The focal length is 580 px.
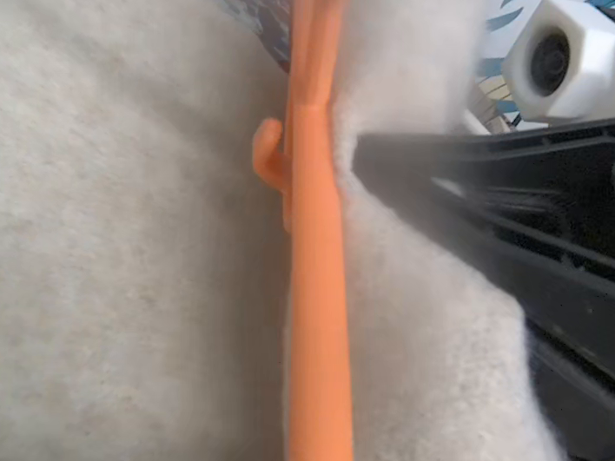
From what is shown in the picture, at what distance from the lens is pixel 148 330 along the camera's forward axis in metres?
0.156

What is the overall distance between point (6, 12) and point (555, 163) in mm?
155

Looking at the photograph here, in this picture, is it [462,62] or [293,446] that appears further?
[462,62]

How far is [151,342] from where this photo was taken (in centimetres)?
15.6

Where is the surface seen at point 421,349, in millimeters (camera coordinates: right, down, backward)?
(23, 22, -116)

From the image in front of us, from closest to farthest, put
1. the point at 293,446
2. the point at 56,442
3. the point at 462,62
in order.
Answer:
the point at 293,446 → the point at 56,442 → the point at 462,62

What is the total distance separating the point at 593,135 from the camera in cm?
14.0

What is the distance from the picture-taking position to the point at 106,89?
0.602 ft

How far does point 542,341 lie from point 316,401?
0.056 metres

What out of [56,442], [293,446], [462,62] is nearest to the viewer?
[293,446]

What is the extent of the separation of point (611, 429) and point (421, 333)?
0.048 metres

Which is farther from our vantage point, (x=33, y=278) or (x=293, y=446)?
(x=33, y=278)

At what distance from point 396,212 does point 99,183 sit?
0.284 feet

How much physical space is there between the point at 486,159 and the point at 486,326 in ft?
0.124

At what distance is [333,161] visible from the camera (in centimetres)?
13.4

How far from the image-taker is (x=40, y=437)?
0.127 m

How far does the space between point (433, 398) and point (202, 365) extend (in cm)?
7.4

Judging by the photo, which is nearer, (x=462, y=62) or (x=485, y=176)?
(x=485, y=176)

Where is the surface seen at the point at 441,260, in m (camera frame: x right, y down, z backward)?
(0.028, 0.006, -0.122)

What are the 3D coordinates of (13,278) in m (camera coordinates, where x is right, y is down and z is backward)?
(-0.068, 0.010, -0.136)

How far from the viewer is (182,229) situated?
180 millimetres

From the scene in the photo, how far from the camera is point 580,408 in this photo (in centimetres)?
12.7

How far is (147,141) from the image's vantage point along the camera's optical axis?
0.612 ft
